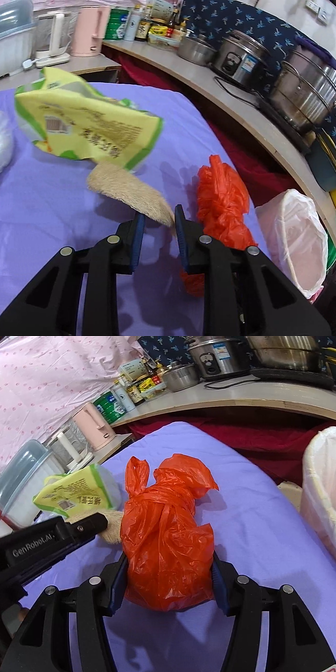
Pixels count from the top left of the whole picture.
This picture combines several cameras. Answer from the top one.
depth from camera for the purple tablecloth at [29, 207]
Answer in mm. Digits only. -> 115
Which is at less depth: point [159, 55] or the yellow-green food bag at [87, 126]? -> yellow-green food bag at [87, 126]
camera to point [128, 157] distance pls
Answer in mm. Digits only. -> 161
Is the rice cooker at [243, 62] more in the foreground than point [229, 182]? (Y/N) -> N
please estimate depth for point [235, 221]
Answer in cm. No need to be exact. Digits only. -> 12
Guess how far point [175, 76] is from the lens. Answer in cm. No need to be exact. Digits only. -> 43
